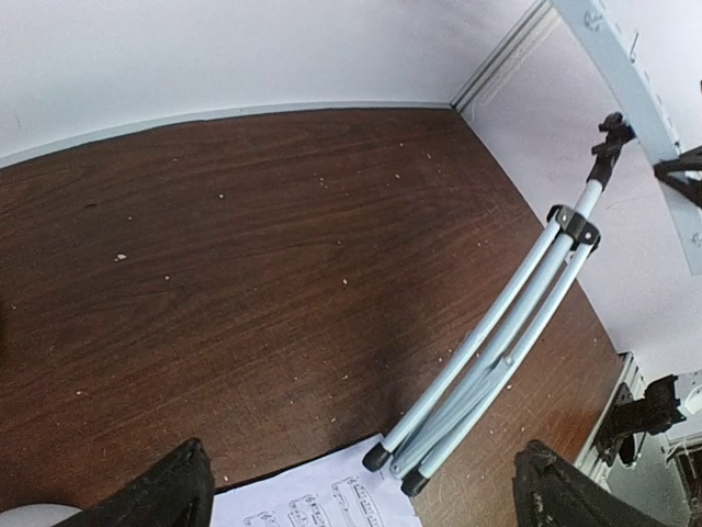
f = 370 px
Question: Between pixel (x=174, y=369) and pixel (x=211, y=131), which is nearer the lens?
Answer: pixel (x=174, y=369)

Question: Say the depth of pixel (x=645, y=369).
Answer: 0.670 metres

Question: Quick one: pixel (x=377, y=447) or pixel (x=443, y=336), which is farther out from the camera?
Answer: pixel (x=443, y=336)

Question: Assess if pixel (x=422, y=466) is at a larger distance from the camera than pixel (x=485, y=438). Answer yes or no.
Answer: no

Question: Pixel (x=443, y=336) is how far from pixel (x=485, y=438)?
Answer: 0.144 metres

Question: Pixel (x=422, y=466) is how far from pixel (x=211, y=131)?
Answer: 0.471 metres

